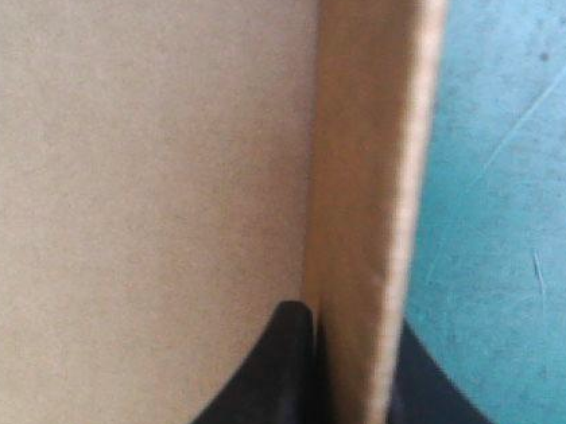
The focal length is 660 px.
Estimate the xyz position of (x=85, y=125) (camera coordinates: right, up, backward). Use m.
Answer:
(-0.052, 0.023, -0.179)

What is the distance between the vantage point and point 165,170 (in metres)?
0.180

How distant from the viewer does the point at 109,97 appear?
176mm

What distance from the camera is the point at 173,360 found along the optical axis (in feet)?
0.634

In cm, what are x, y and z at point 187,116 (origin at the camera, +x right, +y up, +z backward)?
(-2.5, 2.5, -17.5)

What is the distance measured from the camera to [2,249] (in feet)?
0.630

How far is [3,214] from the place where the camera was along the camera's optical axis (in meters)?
0.189

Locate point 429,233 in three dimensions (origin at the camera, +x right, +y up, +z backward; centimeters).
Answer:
(4.0, -0.6, -17.9)

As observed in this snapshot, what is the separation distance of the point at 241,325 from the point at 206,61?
0.072 m

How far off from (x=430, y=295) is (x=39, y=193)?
0.110 metres

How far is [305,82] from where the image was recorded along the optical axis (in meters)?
0.168

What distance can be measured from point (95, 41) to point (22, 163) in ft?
0.129

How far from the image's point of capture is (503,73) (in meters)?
0.165

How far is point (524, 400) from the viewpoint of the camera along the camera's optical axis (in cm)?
18.7

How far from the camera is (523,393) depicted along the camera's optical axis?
7.35 inches

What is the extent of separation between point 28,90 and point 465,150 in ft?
0.379

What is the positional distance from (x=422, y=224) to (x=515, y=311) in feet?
0.116

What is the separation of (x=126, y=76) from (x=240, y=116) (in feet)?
0.103
